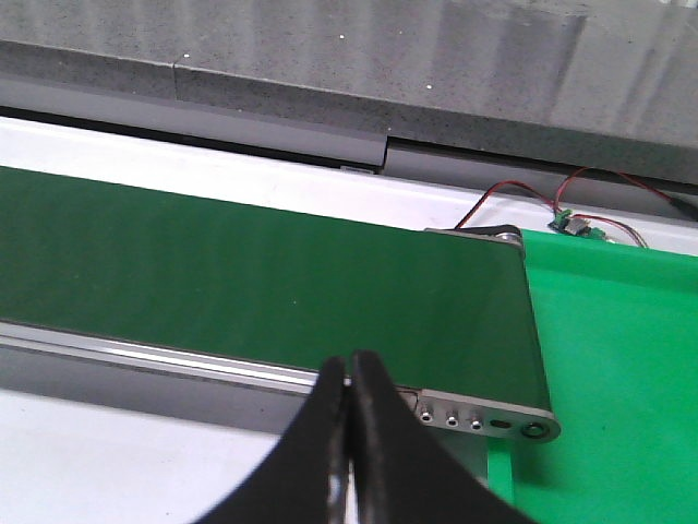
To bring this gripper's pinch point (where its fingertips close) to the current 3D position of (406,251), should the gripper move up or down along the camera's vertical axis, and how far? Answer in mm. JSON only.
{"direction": "up", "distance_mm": 31}

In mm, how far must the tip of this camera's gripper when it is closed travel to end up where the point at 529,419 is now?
216

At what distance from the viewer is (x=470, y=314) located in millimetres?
351

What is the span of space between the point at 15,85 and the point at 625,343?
0.620 metres

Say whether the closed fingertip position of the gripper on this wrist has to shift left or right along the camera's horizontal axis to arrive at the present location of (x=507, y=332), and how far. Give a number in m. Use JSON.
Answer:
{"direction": "right", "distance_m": 0.098}

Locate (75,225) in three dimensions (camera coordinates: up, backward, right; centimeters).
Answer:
(1.8, -37.4, -19.3)

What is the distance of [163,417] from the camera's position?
0.345 meters

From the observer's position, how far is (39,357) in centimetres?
34.3

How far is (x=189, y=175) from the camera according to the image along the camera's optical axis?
539 millimetres

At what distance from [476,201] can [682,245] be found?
0.196 metres

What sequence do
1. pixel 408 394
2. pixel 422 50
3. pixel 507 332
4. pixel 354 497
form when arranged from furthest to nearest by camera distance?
pixel 422 50 → pixel 507 332 → pixel 408 394 → pixel 354 497

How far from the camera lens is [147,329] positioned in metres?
0.316

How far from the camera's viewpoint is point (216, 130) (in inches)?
21.90

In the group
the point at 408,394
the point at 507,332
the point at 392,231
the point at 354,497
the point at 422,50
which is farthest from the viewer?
the point at 422,50

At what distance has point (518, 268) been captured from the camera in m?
0.388

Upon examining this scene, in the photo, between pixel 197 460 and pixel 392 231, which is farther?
pixel 392 231

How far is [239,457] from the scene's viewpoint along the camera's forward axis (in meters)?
0.331

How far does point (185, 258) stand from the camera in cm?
36.2

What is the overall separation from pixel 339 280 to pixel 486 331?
102mm

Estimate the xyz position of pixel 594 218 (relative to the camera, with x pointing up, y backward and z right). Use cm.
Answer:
(3.1, -52.5, 23.6)

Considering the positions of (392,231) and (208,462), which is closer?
(208,462)

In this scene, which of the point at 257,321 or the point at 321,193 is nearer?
the point at 257,321

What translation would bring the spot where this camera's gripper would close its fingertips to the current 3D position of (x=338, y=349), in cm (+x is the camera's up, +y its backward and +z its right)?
(-2.8, -20.4, -0.9)

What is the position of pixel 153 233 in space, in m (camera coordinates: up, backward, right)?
(0.012, -0.376, -0.140)

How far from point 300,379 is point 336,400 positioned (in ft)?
0.737

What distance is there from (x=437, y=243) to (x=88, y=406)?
0.261m

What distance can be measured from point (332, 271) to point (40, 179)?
23.4 centimetres
